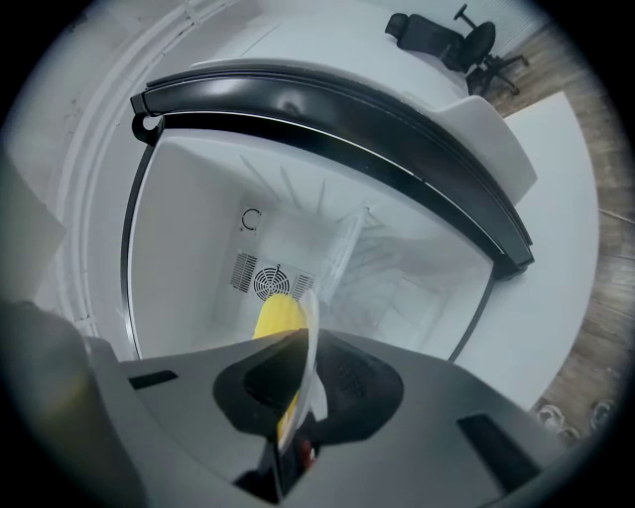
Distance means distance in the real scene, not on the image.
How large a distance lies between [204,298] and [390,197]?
0.38 m

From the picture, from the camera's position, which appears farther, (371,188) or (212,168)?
(212,168)

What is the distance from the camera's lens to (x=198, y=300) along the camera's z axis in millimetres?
262

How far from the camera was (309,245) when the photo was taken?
0.31 m

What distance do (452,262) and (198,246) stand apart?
387 millimetres

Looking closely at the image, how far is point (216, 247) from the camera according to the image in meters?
0.28

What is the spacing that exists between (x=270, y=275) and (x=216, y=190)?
19.5 cm

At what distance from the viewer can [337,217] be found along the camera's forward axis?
237 millimetres

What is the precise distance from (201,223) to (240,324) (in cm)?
25.4

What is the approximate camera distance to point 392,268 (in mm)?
314

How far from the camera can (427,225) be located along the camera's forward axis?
0.387ft

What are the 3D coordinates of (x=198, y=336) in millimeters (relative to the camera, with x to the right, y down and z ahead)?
(-268, 189, 270)

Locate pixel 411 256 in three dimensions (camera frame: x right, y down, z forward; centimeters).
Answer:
(18.3, 0.3, 25.7)

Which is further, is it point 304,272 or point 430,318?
point 304,272

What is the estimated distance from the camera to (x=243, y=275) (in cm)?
31.6

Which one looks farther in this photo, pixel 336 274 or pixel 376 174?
pixel 336 274

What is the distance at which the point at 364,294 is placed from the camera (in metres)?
0.33
